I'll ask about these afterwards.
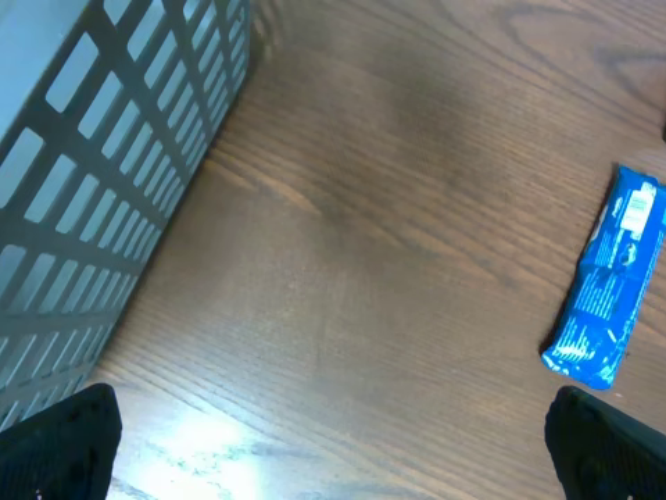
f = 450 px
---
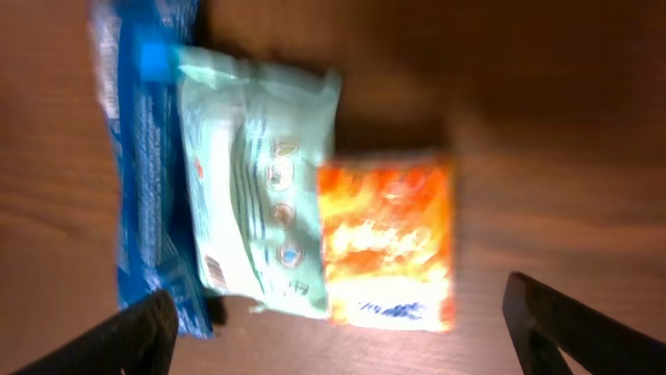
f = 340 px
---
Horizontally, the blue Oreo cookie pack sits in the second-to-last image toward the right.
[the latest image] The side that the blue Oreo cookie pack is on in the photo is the left.
